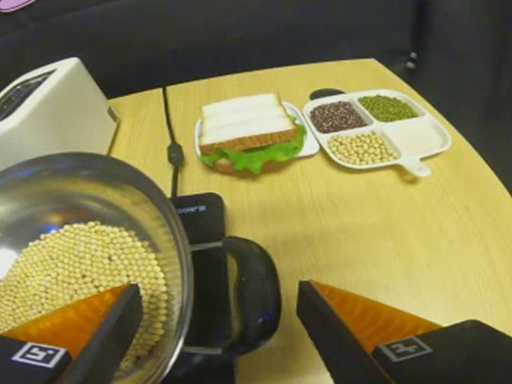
From the camera's spot, on which side of the white toaster should I tell someone to look for the sandwich, right or left?
[a] left [b] right
Answer: [b] right
To help someone find the white toaster, should I tell them to look right of the sandwich in the image?
[a] yes [b] no
Answer: [b] no
